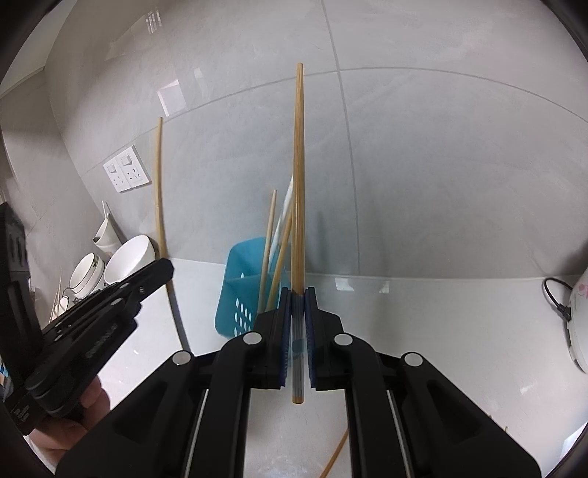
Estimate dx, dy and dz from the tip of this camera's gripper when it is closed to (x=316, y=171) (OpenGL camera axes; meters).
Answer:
(0.022, 0.125, -0.157)

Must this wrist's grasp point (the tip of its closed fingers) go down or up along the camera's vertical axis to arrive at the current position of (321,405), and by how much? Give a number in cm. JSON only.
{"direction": "down", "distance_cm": 20.0}

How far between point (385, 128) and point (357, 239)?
178 millimetres

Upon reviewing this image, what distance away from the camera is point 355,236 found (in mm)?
345

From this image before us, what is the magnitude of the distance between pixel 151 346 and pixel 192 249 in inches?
10.00

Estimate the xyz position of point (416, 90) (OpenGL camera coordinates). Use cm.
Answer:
(12.4, 15.7, -17.6)

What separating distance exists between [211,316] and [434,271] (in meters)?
0.433

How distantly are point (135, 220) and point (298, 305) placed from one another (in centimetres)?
59.7

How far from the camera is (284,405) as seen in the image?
0.877ft

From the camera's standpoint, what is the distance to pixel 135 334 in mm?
406

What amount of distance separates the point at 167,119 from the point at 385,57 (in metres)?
0.314

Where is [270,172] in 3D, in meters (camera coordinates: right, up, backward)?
(-0.039, 0.093, -0.305)

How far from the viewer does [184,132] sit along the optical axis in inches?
11.28

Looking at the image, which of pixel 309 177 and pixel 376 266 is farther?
pixel 376 266

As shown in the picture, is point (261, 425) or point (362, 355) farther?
point (261, 425)

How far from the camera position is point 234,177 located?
1.069 feet

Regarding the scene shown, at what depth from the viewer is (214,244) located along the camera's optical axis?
467mm

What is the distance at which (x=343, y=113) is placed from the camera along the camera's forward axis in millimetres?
222

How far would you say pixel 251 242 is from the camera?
0.350 m

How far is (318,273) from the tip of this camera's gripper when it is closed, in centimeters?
30.9

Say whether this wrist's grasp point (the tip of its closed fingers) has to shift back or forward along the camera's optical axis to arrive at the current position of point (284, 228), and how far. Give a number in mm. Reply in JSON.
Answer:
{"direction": "forward", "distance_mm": 176}

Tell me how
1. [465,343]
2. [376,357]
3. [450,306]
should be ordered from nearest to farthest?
[376,357]
[465,343]
[450,306]

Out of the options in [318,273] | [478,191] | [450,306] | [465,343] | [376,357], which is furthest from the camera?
[318,273]

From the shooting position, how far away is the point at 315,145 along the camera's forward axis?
0.851 ft

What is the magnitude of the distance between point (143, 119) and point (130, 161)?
0.110 meters

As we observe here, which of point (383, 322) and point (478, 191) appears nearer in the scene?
point (478, 191)

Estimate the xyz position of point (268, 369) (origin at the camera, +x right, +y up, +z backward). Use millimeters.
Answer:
(-11, -45, -68)
